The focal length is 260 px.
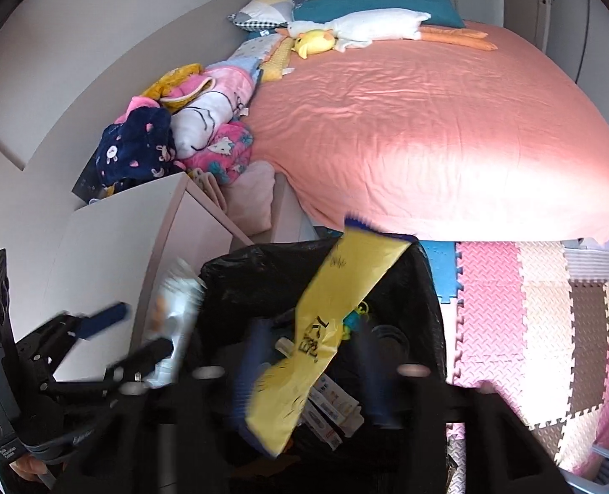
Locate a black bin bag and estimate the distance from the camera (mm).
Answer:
[420,295], 260 mm

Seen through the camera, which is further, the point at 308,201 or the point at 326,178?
the point at 308,201

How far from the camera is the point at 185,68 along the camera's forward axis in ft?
2.252

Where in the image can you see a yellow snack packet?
(332, 324)

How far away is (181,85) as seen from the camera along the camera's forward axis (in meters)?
0.645

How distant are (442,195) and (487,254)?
403 millimetres

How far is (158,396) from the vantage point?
6.2cm

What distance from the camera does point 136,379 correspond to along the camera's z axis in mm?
114

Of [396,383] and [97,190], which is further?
[97,190]

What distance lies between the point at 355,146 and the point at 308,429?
694mm

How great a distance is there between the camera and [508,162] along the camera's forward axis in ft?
1.756

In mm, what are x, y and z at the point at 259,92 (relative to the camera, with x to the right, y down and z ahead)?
(-194, -659, 942)

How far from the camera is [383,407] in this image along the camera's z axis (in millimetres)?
65

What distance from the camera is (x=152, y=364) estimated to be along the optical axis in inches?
5.13

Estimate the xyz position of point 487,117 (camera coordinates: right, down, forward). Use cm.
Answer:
(57.0, -42.0, 58.3)

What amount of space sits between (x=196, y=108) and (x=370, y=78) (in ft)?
2.067

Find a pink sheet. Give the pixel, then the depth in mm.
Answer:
[437, 123], 625 mm

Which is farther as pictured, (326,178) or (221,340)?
(326,178)

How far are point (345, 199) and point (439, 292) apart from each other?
0.486 meters

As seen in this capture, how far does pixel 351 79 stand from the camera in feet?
2.717
